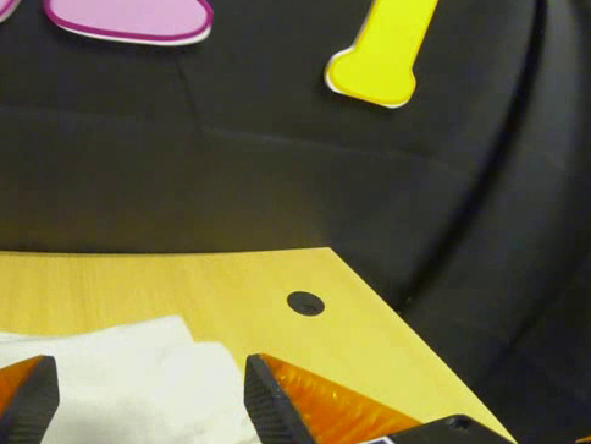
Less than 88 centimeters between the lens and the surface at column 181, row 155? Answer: yes
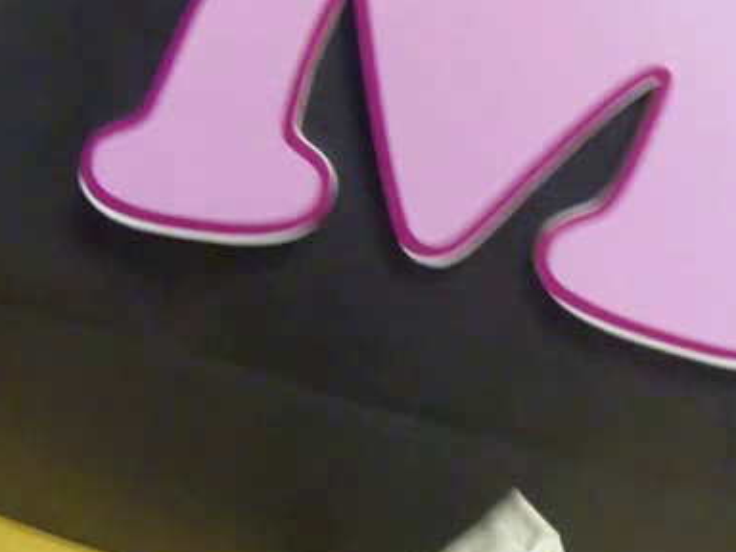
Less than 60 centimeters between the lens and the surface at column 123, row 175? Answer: yes
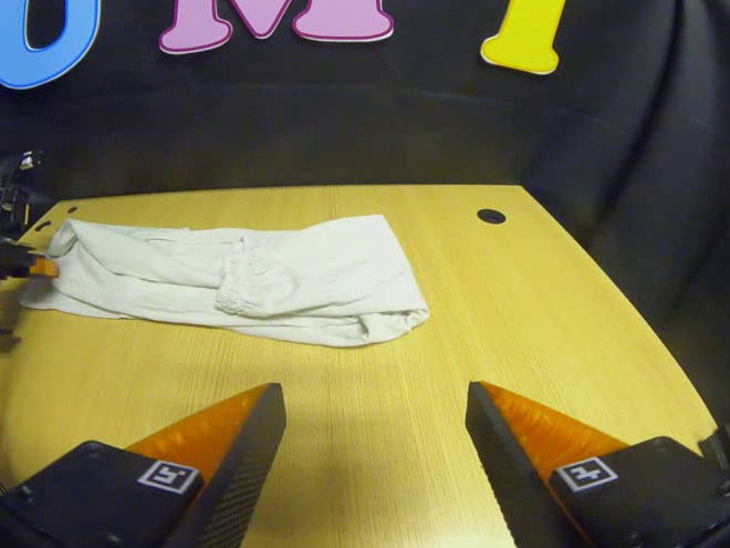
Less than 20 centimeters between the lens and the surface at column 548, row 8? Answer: no
